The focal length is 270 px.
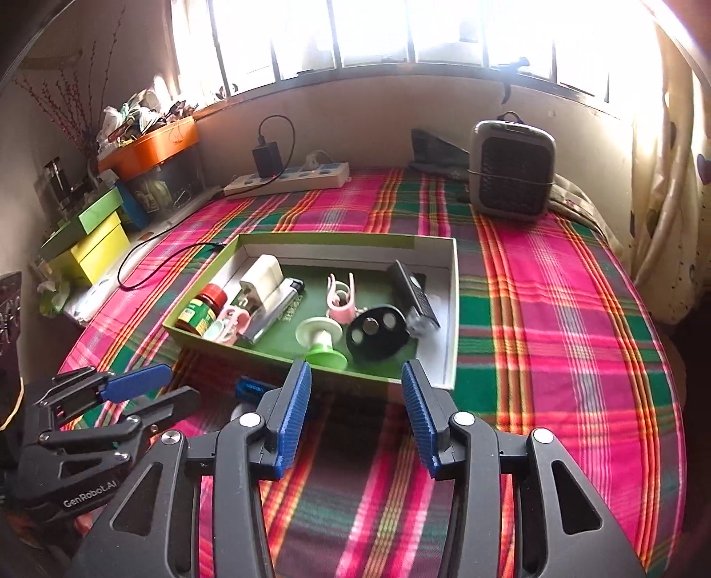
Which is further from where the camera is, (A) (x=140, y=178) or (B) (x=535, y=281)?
(A) (x=140, y=178)

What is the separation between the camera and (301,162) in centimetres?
53.5

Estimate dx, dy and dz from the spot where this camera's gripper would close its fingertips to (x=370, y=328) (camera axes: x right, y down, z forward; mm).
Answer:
(11, -16, 57)

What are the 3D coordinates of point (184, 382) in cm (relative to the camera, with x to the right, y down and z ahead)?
(-14.8, 7.4, 19.9)

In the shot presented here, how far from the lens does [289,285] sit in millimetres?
252

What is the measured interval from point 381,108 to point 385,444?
0.52m

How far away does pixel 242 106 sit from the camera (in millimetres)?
465

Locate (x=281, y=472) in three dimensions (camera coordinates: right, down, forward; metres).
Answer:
(-0.021, 0.050, 0.065)

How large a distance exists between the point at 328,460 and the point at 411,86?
548 mm

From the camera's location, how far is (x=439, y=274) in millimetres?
250

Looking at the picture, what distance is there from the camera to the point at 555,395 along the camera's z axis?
150 millimetres

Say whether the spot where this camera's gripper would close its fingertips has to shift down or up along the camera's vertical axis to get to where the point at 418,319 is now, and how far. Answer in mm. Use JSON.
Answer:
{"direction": "up", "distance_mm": 22}

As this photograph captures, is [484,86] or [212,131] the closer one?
[484,86]

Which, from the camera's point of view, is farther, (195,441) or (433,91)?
(433,91)

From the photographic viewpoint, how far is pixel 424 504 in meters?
0.12

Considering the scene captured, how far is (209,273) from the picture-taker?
0.26 metres

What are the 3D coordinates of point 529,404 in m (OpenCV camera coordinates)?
(0.122, 0.074, 0.152)

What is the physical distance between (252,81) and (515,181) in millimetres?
578

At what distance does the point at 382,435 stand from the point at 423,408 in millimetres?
90

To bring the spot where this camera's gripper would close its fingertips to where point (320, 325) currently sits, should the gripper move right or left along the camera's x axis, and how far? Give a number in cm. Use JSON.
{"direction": "left", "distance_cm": 2.4}

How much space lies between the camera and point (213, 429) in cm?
16.8

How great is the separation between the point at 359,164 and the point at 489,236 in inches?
13.06

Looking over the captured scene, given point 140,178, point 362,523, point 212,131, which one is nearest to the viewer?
point 362,523

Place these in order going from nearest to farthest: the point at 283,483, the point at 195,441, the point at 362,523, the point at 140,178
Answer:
1. the point at 195,441
2. the point at 362,523
3. the point at 283,483
4. the point at 140,178

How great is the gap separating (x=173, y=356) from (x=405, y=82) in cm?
54.4

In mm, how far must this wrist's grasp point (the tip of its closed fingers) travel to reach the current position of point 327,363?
46

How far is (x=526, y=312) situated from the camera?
0.688ft
